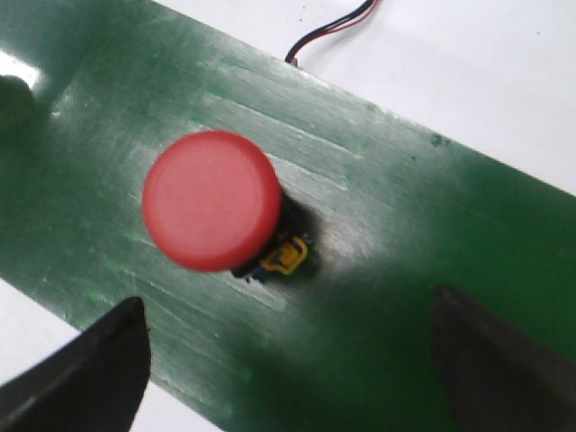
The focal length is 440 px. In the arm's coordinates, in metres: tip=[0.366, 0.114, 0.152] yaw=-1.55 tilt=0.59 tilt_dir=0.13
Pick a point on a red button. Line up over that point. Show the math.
Red button: at (211, 197)
Going straight down, the gripper lands at: (308, 320)
Offset right in the image ≈ -0.021 m
Offset up in the image ≈ 0.034 m
Image right, in the arm's axes = (cos(yaw), sin(yaw)) = (cos(-1.55), sin(-1.55)) = (0.021, -1.000)
Image up, in the arm's axes = (-sin(yaw), cos(yaw)) = (1.000, 0.021)
Move = offset right × image right + offset up × image up = -0.021 × (0.021, -1.000) + 0.034 × (1.000, 0.021) = (0.034, 0.022) m
Target = tip + move = (0.366, 0.114) + (0.034, 0.022) = (0.400, 0.136) m
Distance to move = √(0.034² + 0.022²) = 0.040 m
Lined up already (within 0.02 m)? 0.040 ≥ 0.02, so no
